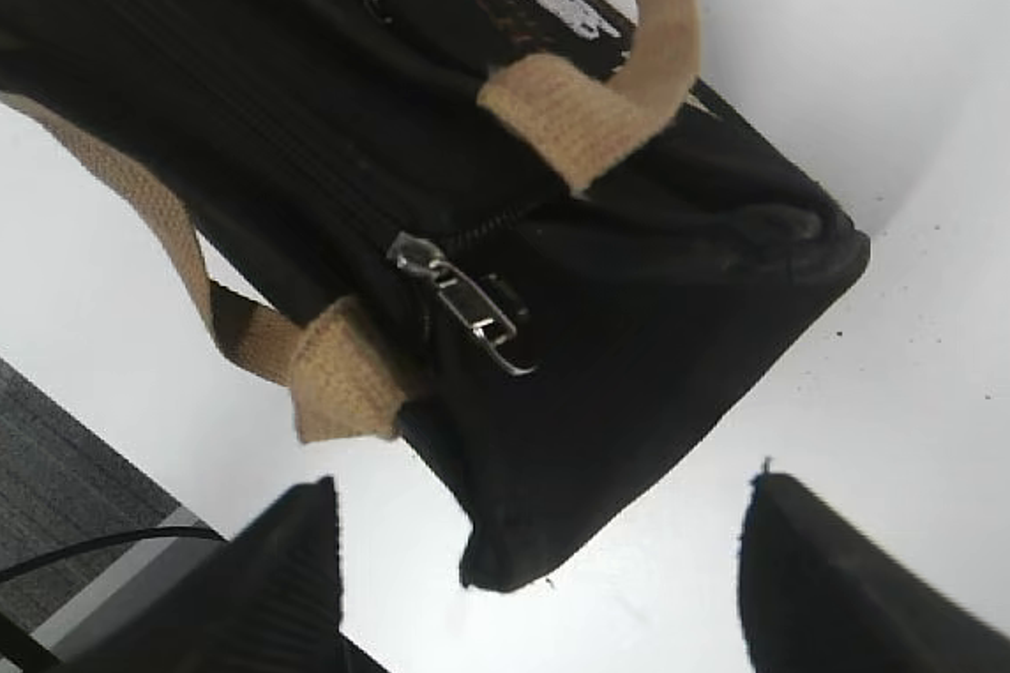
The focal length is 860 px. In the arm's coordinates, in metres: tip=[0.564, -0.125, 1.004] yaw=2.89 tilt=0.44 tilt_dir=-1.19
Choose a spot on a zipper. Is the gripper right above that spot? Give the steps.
Zipper: at (459, 301)
Where the gripper would land: (684, 390)
Offset right in the picture ≈ -0.030 m
Offset up in the picture ≈ 0.035 m
Picture right, in the arm's axes = (cos(yaw), sin(yaw)) = (cos(2.89), sin(2.89)) = (-0.969, 0.249)
Picture up, in the arm's axes = (-sin(yaw), cos(yaw)) = (-0.249, -0.969)
Move = offset right · picture right + offset up · picture up = -0.030 · (-0.969, 0.249) + 0.035 · (-0.249, -0.969) = (0.020, -0.041) m
Target = tip + move = (0.564, -0.125) + (0.020, -0.041) = (0.584, -0.166) m
Distance to move = √(0.020² + (-0.041)²) = 0.046 m
Lined up (within 0.02 m)? 0.046 ≥ 0.02, so no
